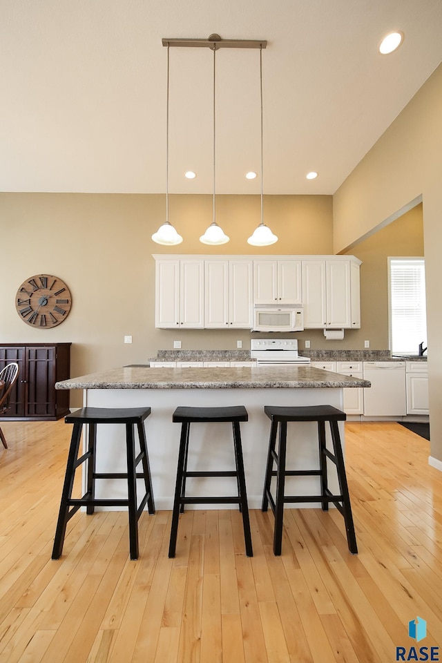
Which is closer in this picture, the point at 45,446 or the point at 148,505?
the point at 148,505

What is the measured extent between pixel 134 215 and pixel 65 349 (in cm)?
223

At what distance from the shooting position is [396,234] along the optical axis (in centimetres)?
483

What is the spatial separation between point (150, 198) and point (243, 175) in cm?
148

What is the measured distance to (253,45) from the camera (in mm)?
2406

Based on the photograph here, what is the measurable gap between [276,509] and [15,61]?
3.74 m

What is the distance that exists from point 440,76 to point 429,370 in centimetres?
242

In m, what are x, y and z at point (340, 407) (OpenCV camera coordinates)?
(0.80, 0.50, 2.15)

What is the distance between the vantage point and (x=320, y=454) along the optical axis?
2.06m

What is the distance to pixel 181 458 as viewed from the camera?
174 centimetres

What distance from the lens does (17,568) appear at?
1.57m

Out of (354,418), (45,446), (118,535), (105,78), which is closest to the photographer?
(118,535)

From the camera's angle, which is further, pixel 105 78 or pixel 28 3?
pixel 105 78

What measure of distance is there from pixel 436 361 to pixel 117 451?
2638 millimetres

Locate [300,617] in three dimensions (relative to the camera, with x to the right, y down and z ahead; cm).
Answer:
(32, 113, 128)

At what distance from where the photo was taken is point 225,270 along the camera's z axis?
4.54 meters

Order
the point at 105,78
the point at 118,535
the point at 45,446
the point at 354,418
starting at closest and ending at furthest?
the point at 118,535, the point at 105,78, the point at 45,446, the point at 354,418

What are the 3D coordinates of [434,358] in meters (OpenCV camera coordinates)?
(1.84, 0.23, 2.77)

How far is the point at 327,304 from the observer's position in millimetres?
4586

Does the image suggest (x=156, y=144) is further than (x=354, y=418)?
No

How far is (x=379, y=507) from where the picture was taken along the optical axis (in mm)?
2145

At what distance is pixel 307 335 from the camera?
4.83 meters

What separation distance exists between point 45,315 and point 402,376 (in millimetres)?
5154
